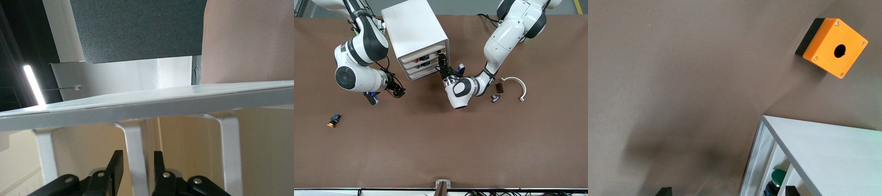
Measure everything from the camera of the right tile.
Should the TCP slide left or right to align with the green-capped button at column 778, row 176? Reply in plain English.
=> The answer is right.
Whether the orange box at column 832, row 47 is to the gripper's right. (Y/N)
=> Y
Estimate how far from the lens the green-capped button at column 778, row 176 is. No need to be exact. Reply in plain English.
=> I'd estimate 0.37 meters.
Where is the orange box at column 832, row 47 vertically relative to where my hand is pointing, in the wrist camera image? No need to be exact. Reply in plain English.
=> Target offset 0.16 meters up.
